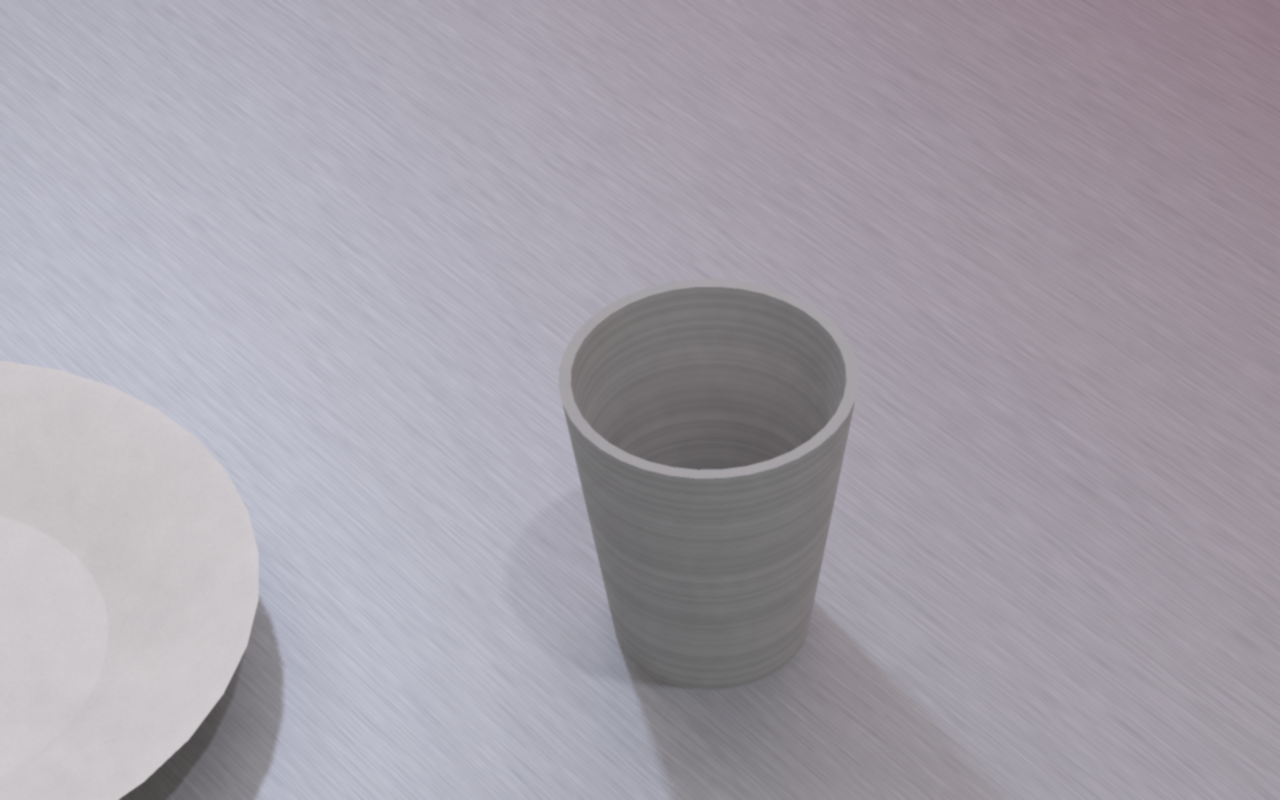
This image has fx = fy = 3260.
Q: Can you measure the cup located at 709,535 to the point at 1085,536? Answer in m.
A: Approximately 0.134 meters.
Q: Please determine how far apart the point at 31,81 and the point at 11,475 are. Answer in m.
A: Around 0.194 meters, point to point.
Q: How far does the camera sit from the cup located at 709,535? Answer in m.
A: About 0.785 meters.
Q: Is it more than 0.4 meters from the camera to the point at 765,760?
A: yes
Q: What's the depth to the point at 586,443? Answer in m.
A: Roughly 0.782 meters.
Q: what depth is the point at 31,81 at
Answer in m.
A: The camera is 1.036 meters from the point at 31,81.
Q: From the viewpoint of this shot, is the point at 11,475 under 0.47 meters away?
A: no
